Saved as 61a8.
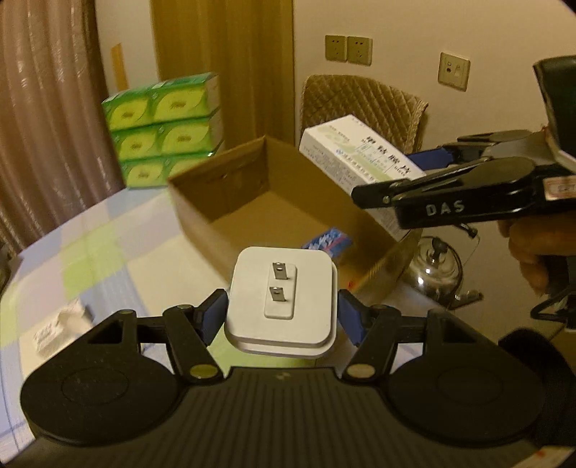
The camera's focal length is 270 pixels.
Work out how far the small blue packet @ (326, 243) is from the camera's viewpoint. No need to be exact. In this image, the depth of the small blue packet @ (326, 243) is roughly 412 mm.
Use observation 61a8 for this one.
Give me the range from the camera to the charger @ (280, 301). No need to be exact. Along the camera's viewing axis, the charger @ (280, 301) is 131 mm out.
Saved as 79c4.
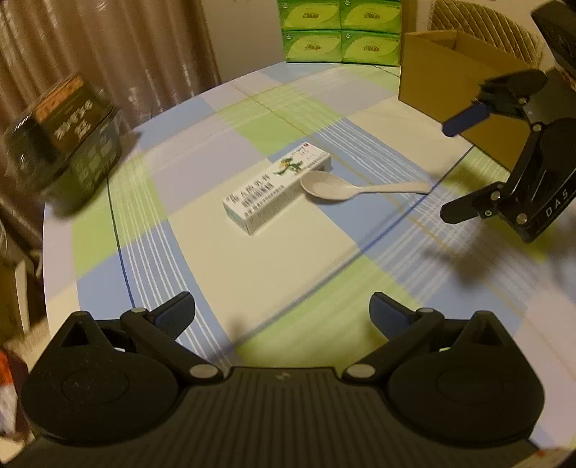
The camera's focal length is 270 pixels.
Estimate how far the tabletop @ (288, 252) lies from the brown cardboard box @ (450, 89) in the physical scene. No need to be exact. The straight-line distance between the brown cardboard box @ (450, 89) and the tabletop @ (288, 252) is 334 mm.
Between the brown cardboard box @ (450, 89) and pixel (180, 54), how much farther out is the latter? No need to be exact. Relative to the camera, pixel (180, 54) is deeper than the brown cardboard box @ (450, 89) by 733 mm.
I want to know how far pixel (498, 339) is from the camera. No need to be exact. In this image, the depth of pixel (498, 339) is roughly 61 mm.
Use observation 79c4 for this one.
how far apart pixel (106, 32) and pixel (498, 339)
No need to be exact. Pixel (106, 32) and pixel (498, 339) are 1417 mm apart.
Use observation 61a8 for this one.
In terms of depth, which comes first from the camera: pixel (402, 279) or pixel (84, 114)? Comparing how far pixel (402, 279) and pixel (84, 114) are from the camera, the nearer is pixel (402, 279).
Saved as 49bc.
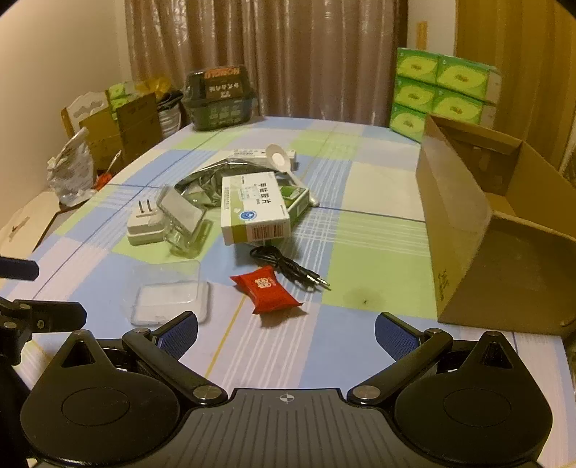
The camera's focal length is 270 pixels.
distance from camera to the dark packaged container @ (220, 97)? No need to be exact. The dark packaged container @ (220, 97) is at a depth of 634 mm.
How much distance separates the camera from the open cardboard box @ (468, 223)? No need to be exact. The estimated depth of the open cardboard box @ (468, 223) from the camera is 192 mm.
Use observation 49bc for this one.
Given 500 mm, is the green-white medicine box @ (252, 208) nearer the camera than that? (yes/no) yes
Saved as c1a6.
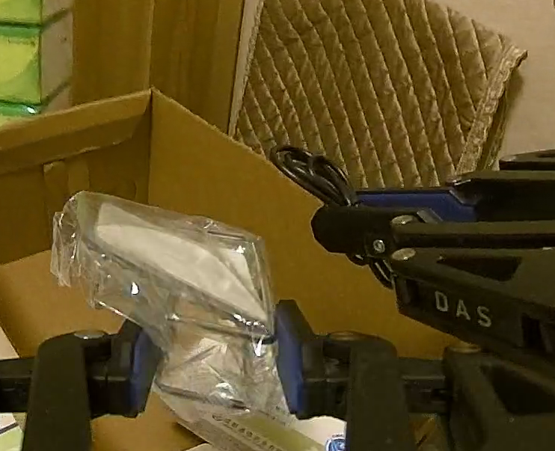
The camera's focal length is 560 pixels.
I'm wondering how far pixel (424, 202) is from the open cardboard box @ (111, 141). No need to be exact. Straight-line distance, the open cardboard box @ (111, 141) to pixel (424, 202): 311 mm.
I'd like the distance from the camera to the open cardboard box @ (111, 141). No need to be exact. The camera is separated from the open cardboard box @ (111, 141) by 445 mm.
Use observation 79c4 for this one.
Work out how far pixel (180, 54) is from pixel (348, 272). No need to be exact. Measured point to point, pixel (180, 54) and pixel (348, 272) are 1321 mm apart.
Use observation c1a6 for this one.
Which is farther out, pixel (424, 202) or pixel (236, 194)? Of pixel (424, 202) and pixel (236, 194), the more remote from the camera is pixel (236, 194).
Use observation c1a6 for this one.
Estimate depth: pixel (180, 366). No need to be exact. The distance between the camera and pixel (180, 366) comes out to 133 mm.
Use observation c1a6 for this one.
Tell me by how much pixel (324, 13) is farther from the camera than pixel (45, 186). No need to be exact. The additional distance from the camera to pixel (324, 13), beyond pixel (45, 186), is 344 mm.
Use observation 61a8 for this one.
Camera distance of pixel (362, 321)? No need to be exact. Pixel (362, 321) sits 104 mm from the camera.
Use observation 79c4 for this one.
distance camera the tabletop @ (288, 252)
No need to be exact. The range from the camera to the tabletop @ (288, 252) is 253 mm.
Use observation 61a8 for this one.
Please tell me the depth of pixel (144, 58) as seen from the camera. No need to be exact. Pixel (144, 58) lies at roughly 564 mm from the camera.
